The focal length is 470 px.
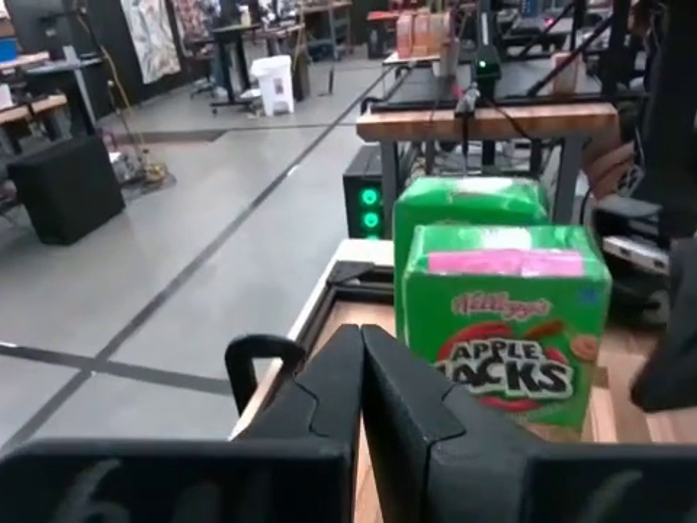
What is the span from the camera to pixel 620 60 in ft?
4.673

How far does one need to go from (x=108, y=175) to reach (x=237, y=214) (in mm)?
964

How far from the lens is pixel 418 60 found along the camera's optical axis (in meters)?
1.682

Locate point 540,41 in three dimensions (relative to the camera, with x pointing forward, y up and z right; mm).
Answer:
(1990, 912, 795)

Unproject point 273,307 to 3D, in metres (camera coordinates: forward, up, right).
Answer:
(2.145, -0.210, -0.346)

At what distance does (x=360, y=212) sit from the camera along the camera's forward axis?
2250 mm

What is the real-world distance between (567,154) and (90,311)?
2.172 meters

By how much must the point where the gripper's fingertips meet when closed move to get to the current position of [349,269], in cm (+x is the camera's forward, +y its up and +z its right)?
(60.6, 0.8, -0.4)

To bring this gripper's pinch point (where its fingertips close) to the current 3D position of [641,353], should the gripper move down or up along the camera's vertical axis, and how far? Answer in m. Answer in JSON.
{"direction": "down", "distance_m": 0.080}

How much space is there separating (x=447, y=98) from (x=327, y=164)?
2.213 metres

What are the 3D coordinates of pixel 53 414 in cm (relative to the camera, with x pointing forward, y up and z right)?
(167.4, -57.2, -110.3)

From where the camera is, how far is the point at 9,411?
170.6 cm

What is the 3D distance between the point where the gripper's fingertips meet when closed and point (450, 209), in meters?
0.136

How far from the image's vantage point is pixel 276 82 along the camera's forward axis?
495.8 cm

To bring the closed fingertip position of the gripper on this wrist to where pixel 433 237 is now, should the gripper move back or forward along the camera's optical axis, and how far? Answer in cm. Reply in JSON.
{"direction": "forward", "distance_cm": 8.9}

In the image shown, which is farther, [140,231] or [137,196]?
[137,196]

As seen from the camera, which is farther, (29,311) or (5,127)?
(5,127)

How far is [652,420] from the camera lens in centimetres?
45.1

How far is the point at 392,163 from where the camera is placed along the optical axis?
5.454 feet

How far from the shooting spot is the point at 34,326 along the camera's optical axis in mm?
2188

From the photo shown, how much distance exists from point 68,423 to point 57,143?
2106 mm

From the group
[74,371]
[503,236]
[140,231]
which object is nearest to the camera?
[503,236]

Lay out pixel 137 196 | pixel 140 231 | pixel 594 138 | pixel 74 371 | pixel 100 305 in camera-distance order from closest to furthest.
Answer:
1. pixel 594 138
2. pixel 74 371
3. pixel 100 305
4. pixel 140 231
5. pixel 137 196

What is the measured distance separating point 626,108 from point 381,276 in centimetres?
110.7

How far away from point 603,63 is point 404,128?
0.620 metres

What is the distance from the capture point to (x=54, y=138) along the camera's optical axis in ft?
10.492

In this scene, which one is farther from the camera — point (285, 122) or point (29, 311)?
point (285, 122)
